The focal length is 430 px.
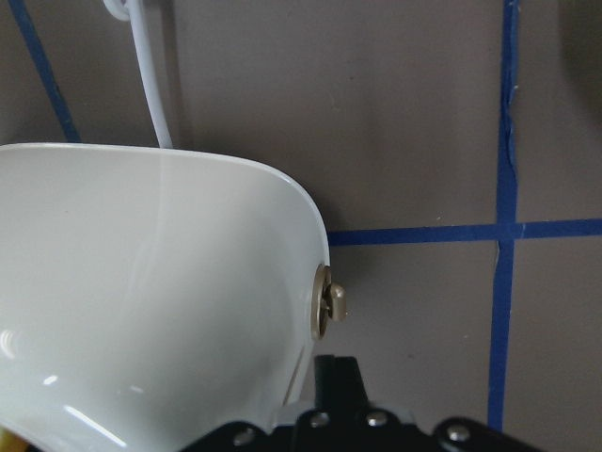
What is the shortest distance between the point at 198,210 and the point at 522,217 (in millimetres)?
162

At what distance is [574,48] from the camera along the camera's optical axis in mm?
182

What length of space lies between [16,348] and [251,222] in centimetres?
9.1

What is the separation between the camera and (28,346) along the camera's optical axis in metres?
0.13

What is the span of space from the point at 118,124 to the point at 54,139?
0.05 meters

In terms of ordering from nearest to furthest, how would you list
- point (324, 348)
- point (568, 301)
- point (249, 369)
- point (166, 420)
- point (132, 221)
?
point (166, 420) < point (249, 369) < point (132, 221) < point (568, 301) < point (324, 348)

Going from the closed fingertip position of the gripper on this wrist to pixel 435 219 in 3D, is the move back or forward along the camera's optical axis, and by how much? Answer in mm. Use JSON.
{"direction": "forward", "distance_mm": 76}

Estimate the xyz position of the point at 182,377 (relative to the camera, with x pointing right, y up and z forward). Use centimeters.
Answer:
(-3.8, -4.7, 13.4)

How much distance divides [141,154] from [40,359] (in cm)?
12.3

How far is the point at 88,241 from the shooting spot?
0.17 m

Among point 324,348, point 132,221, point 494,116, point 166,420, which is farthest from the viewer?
point 324,348

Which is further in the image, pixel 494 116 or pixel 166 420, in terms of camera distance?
pixel 494 116

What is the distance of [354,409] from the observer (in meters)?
0.12

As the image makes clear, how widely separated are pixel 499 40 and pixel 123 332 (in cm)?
18.7

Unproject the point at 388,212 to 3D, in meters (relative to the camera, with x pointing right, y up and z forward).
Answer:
(0.045, 0.006, 0.240)

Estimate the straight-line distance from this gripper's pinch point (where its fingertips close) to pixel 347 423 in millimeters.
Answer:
47

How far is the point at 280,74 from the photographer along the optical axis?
21.5 centimetres

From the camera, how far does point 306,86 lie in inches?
8.48

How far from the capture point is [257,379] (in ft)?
0.50

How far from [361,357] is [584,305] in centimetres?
13.8

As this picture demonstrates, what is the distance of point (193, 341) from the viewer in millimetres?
141

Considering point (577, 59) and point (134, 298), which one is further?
point (577, 59)

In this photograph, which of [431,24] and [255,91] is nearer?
[431,24]

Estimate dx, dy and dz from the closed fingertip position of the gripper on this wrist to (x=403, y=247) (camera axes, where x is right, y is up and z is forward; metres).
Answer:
(0.045, 0.046, 0.089)

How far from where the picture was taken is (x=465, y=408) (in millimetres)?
300

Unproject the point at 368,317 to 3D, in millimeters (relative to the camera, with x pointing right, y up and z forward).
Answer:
(40, -61, 279)

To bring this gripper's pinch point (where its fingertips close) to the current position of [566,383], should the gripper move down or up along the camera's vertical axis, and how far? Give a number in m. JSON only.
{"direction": "down", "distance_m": 0.040}
